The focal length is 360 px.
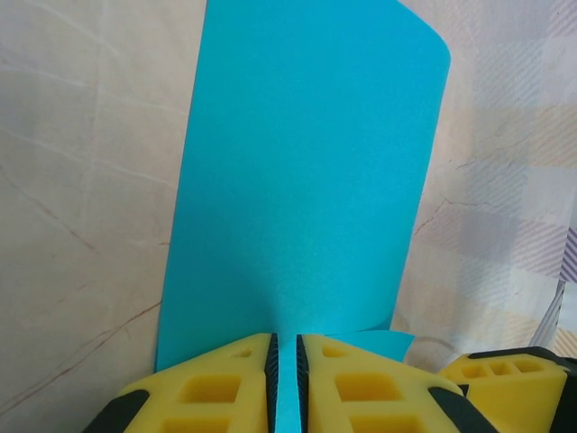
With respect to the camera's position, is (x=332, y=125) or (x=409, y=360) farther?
(x=409, y=360)

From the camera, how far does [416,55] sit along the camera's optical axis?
0.118 metres

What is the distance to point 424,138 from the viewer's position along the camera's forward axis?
0.431 ft

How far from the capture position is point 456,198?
16.9 centimetres

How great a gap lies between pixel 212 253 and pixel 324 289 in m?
0.042

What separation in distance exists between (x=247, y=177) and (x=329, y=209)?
0.102 feet

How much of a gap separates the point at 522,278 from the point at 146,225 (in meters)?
0.350

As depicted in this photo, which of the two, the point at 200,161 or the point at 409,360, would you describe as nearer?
the point at 200,161

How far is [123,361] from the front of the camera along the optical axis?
0.067 meters

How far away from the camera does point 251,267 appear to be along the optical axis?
3.34 inches

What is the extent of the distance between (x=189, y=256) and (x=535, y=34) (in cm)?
24.4

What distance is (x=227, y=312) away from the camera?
3.24 inches

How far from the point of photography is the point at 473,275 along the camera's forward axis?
0.212 meters

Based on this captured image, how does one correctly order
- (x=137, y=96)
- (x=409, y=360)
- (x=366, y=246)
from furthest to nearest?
(x=409, y=360) → (x=366, y=246) → (x=137, y=96)

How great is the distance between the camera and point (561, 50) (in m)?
0.256

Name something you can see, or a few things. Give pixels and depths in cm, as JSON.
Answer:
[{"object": "paper", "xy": [307, 180], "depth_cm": 9.3}]

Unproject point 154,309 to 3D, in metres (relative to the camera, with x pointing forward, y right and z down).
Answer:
(0.070, -0.026, 0.018)

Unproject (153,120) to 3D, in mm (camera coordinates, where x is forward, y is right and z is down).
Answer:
(63, -23, -17)
